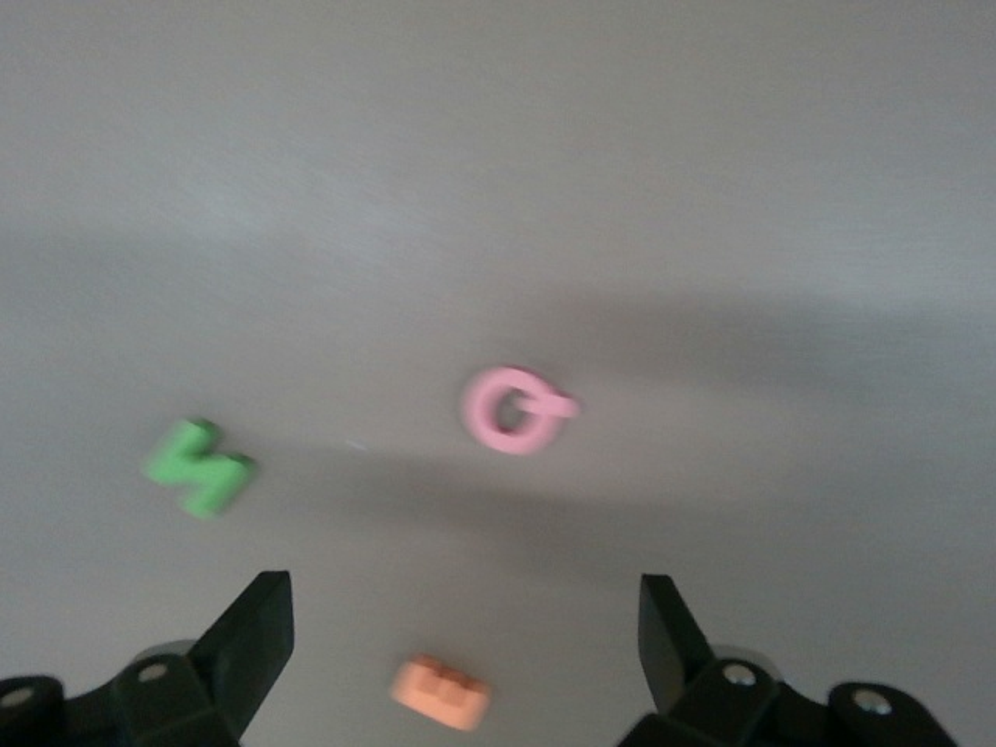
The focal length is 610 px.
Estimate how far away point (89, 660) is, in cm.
26.9
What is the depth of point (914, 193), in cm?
21.2
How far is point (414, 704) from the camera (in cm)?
25.1
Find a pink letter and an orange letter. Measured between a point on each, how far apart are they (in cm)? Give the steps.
Pink letter: at (514, 410), depth: about 23.5 cm
Orange letter: at (441, 693), depth: about 25.0 cm
Offset across the image: about 12.3 cm
Depth offset = 25.0 - 23.5 = 1.5 cm
Straight-line distance = sqrt(offset across the image^2 + depth offset^2) = sqrt(12.3^2 + 1.5^2) = 12.4 cm
